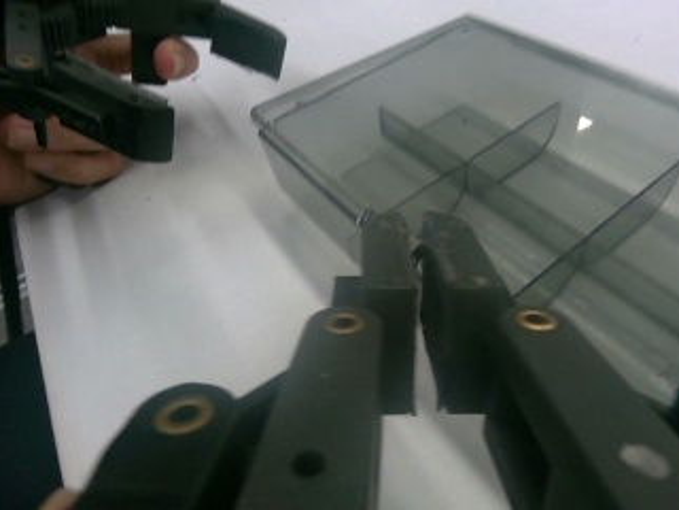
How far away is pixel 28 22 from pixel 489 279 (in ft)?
0.616

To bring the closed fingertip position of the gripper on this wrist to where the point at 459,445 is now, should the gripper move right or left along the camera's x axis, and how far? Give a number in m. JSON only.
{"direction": "right", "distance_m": 0.020}

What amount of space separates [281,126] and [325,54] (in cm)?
15.4

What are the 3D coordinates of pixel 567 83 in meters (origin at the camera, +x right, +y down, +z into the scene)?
(0.101, -0.075, 0.195)

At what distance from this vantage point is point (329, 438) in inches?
1.95

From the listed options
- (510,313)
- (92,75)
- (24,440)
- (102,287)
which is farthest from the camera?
(24,440)

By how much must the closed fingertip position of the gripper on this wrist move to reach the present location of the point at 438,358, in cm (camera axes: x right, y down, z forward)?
(-0.1, 1.2, -3.0)

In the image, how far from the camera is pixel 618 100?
0.589 ft

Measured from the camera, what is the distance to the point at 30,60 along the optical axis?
161 mm

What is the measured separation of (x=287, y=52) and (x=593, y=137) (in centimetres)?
22.4

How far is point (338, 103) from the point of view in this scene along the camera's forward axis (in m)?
0.208

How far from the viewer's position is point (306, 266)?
0.204 metres

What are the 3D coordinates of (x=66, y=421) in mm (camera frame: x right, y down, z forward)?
(-100, 62, 179)

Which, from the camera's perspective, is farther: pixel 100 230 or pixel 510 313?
pixel 100 230

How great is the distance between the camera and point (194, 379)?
17.9 cm

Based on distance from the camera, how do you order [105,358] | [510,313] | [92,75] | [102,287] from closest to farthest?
[510,313]
[92,75]
[105,358]
[102,287]

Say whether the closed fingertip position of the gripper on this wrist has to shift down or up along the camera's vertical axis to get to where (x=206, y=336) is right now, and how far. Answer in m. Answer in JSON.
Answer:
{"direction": "down", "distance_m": 0.026}

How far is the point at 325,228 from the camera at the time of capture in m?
0.202

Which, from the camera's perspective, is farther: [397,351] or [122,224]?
[122,224]

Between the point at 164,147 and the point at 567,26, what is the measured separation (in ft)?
0.895

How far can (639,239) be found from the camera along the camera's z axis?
6.94 inches

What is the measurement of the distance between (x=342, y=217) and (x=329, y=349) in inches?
4.03

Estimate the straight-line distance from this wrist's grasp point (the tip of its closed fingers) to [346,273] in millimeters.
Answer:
86

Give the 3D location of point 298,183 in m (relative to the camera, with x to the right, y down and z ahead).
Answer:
(-0.017, -0.029, 0.193)

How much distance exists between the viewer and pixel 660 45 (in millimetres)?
261

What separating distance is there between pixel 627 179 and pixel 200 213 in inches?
8.09

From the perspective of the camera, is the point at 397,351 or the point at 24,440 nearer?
the point at 397,351
